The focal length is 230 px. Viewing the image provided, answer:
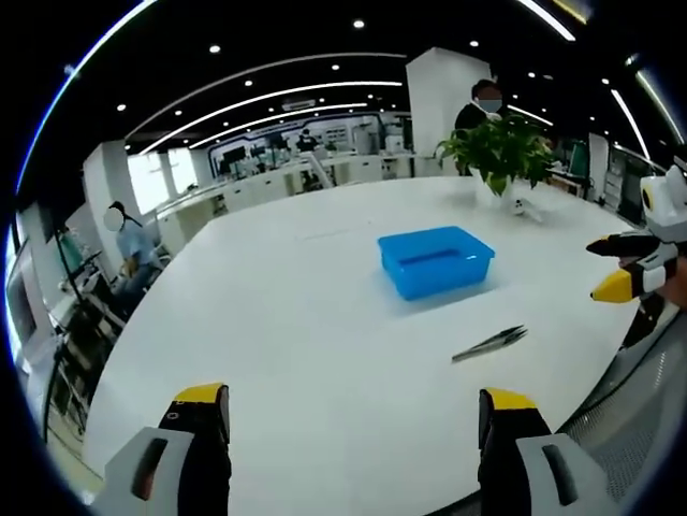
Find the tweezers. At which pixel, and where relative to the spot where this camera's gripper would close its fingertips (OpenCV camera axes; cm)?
[490, 344], offset (16.3, 2.5, 11.9)

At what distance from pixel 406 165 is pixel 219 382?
4141 mm

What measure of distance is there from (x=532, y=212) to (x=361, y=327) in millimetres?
672

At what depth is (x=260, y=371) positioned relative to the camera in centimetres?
24.6

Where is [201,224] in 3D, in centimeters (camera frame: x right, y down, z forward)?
(-233.1, -80.1, 281.2)

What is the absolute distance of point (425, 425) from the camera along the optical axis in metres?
0.173

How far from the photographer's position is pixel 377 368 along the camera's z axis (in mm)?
238

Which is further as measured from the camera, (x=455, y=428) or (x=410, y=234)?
(x=410, y=234)

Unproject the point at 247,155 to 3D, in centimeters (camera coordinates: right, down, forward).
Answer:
(-251.5, -285.2, 434.3)

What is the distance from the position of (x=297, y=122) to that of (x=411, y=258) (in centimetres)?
541.4

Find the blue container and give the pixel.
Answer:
[434,260]

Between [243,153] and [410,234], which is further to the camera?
[243,153]

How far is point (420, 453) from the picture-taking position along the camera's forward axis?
0.494ft

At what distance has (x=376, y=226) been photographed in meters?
0.572

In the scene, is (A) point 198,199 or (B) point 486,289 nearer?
(B) point 486,289

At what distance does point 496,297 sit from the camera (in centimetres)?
30.1

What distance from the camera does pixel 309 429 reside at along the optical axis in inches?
7.21

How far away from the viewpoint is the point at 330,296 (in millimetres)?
355

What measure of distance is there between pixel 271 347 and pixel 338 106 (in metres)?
5.529
